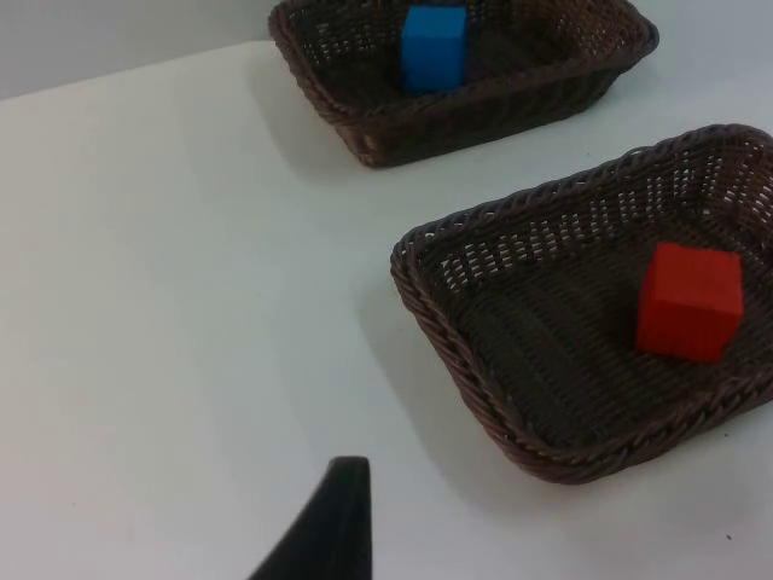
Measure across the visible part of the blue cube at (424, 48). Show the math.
Physical size ≈ 5.3 cm
Opposite edges: (401, 48), (467, 50)
Size in the image = √((467 - 401)² + (50 - 48)²) = 66 px
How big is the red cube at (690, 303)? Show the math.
Physical size ≈ 6.7 cm
Opposite edges: (682, 358), (700, 249)
Size in the image = √((700 - 682)² + (358 - 249)²) = 110 px
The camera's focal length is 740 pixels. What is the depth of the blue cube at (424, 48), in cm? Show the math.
Distance from the camera = focal length · physical size / size in the image = 740 · 5.3 / 66 = 59.4 cm
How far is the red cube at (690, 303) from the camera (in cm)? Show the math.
Distance from the camera = focal length · physical size / size in the image = 740 · 6.7 / 110 = 45.1 cm
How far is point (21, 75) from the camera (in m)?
0.67
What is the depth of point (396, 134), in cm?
56.3
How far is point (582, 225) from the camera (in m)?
0.51
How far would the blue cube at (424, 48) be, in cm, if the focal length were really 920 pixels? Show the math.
Distance from the camera = focal length · physical size / size in the image = 920 · 5.3 / 66 = 73.9 cm
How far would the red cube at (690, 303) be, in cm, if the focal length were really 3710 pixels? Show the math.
Distance from the camera = focal length · physical size / size in the image = 3710 · 6.7 / 110 = 226.0 cm
